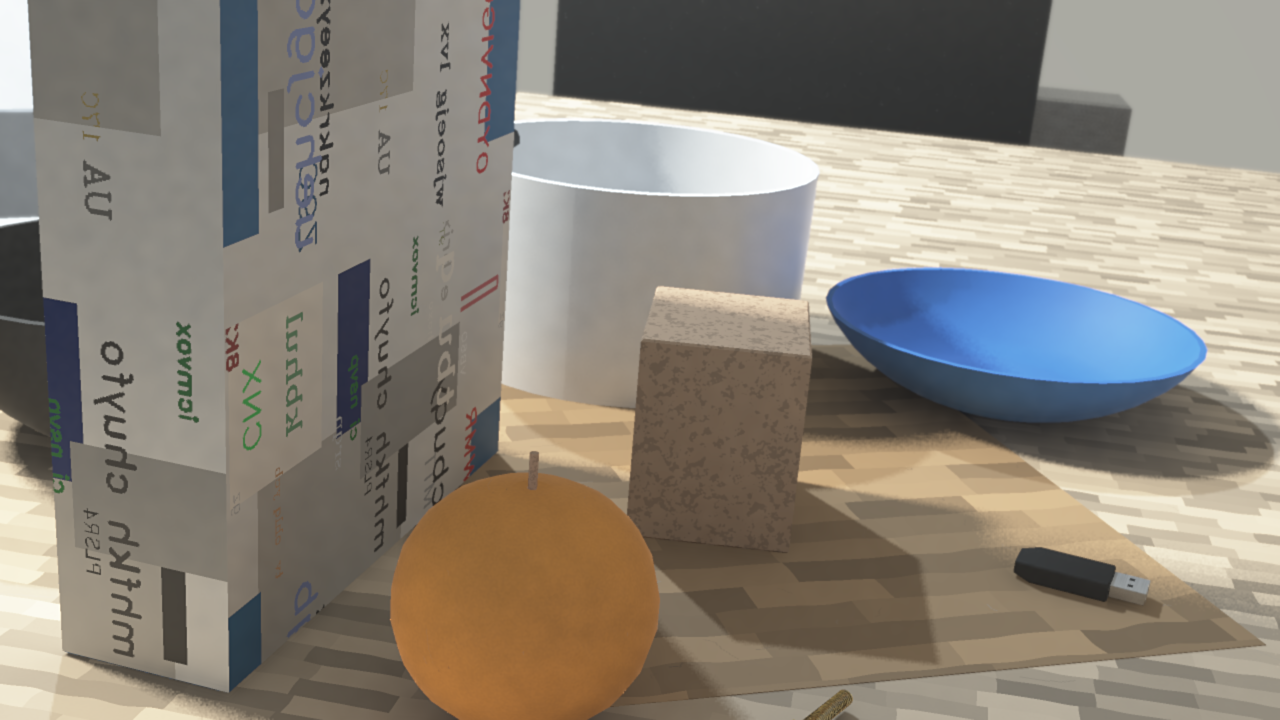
(1) Across, is the box at pixel (720, 418) bigger than 12 centimetres?
(A) No (B) Yes
Solution: (A) No
(2) Tell me how far into the scene the plug at pixel (1079, 575) sits, measured from the camera.
(A) 24.1 centimetres (B) 50.9 centimetres (C) 107.6 centimetres (D) 227.7 centimetres
Solution: (B) 50.9 centimetres
(3) What's the camera depth reading for the bowl at pixel (1013, 342)?
(A) 23.0 centimetres (B) 136.7 centimetres (C) 75.5 centimetres (D) 41.7 centimetres
Solution: (C) 75.5 centimetres
(4) Tell me the actual length of the box at pixel (720, 418).
(A) 19.2 centimetres (B) 9.3 centimetres (C) 39.4 centimetres
Solution: (B) 9.3 centimetres
